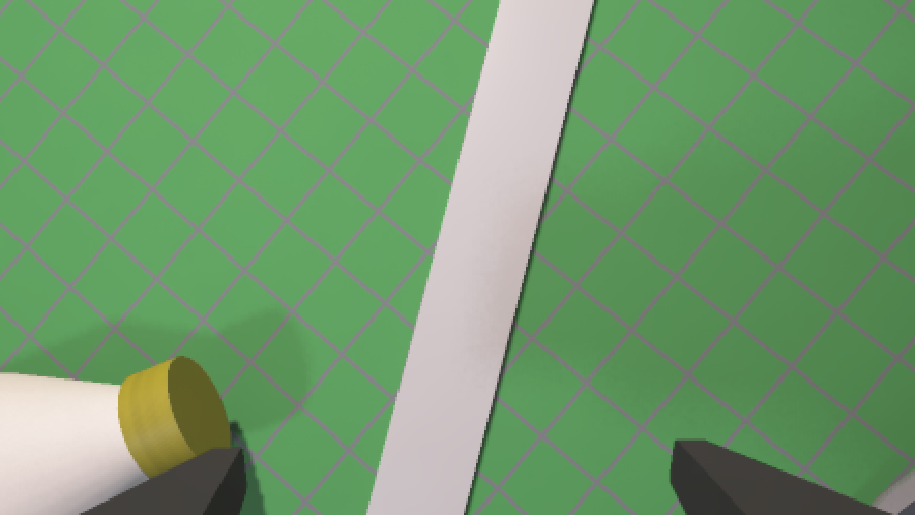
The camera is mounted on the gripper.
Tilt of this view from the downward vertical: 9°
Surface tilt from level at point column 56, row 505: 38°
